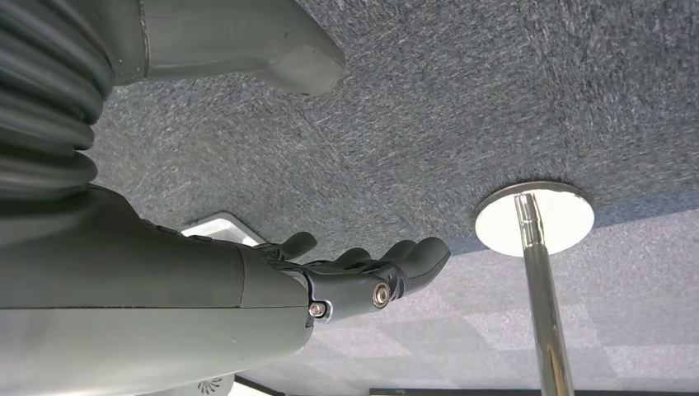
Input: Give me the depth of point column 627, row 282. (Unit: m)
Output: Approximately 1.251 m.
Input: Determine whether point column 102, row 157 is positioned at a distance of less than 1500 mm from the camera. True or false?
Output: true
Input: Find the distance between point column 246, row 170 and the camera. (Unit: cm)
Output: I'd estimate 107.5 cm.
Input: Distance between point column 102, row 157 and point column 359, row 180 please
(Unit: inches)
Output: Somewhere around 32.6 in.
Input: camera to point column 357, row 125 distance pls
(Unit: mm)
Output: 893 mm, roughly.
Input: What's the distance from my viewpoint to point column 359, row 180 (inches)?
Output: Its depth is about 41.0 in.
